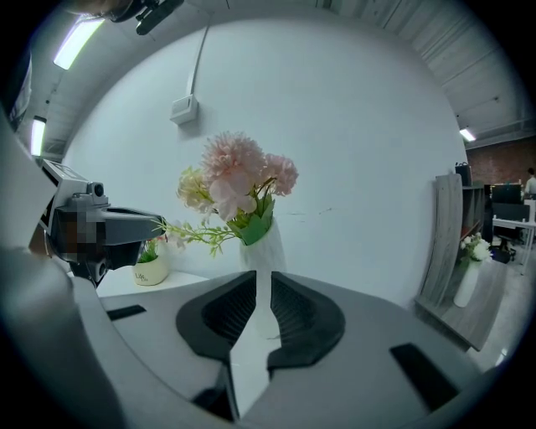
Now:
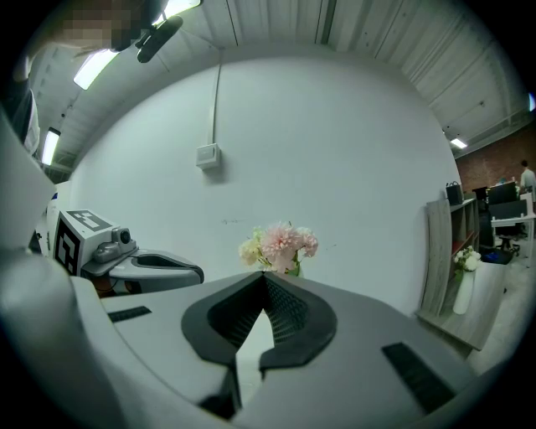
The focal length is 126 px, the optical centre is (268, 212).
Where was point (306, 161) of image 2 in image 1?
[297, 109]
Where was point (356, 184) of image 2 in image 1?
[356, 140]
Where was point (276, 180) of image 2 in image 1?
[259, 130]
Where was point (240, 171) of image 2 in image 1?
[218, 122]
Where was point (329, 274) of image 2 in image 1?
[321, 244]
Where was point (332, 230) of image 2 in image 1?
[327, 190]
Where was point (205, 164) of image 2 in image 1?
[180, 117]
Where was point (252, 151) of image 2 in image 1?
[233, 100]
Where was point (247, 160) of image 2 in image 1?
[227, 110]
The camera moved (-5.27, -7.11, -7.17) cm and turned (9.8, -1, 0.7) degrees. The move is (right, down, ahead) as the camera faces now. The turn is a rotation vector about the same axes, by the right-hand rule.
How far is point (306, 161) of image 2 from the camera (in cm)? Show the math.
Match in image 1: (297, 109)
Lens distortion: too large to triangulate
Depth by eye ≈ 45.7 cm
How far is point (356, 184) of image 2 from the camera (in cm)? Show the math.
Match in image 1: (356, 140)
Lens distortion: too large to triangulate
Depth by eye ≈ 43.7 cm
